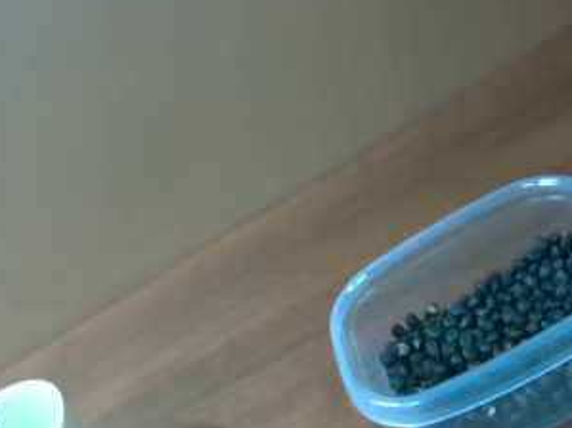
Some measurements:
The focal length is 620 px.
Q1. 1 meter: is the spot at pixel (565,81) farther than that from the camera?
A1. nope

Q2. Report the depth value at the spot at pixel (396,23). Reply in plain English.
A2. Maybe 0.594 meters.

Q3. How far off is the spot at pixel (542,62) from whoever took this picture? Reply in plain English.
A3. Roughly 0.593 meters.

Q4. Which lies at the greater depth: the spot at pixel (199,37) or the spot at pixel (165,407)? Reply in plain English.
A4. The spot at pixel (199,37) is the more distant one.

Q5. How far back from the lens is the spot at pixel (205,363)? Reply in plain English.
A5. Depth: 0.517 meters.

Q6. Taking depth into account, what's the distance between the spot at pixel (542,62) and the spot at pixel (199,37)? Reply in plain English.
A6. Close to 0.330 meters.

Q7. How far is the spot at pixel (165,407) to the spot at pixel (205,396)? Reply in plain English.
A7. Roughly 0.040 meters in a straight line.

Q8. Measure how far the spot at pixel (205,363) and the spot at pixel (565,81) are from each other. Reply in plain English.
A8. It comes to 0.399 meters.

